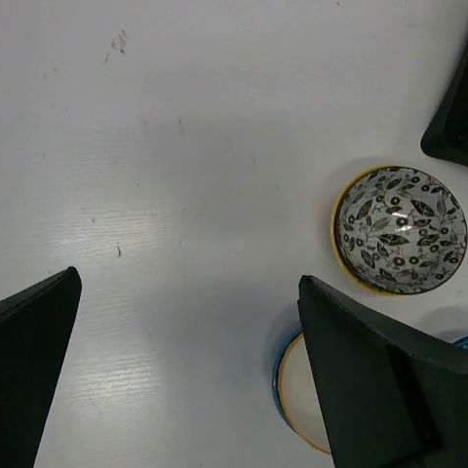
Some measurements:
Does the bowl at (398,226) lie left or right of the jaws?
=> right
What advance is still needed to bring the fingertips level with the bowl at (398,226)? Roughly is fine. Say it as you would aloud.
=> seventeen centimetres
